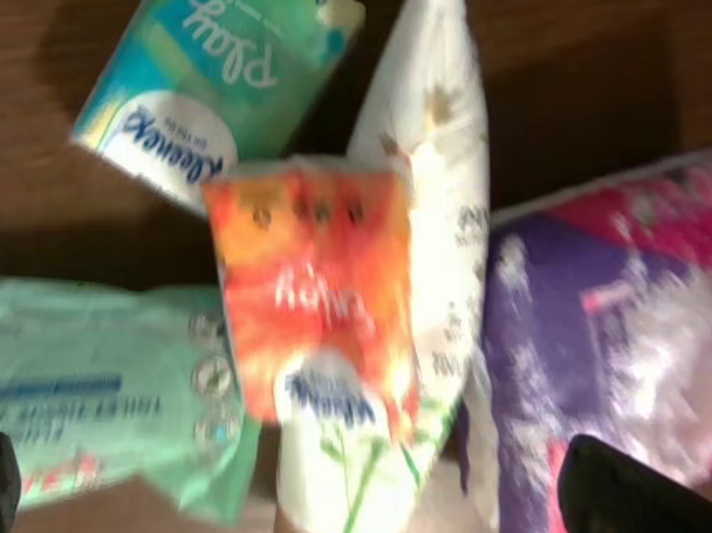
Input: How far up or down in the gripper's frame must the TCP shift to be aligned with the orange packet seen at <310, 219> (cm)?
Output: 2.7 cm up.
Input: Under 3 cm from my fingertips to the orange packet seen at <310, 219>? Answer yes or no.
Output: no
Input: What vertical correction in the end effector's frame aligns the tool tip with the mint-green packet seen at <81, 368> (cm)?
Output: 2.1 cm down.
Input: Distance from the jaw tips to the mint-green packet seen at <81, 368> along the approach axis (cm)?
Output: About 5.8 cm.
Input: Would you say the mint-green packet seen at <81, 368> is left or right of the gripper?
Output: Left.
